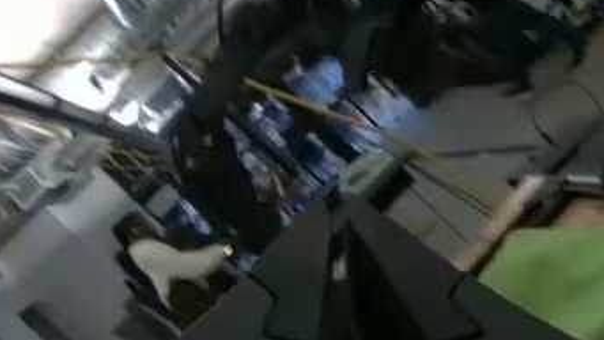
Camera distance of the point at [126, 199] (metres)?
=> 5.03
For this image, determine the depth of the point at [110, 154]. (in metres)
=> 4.95
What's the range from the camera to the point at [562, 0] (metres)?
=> 4.50
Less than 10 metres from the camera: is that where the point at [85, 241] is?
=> yep
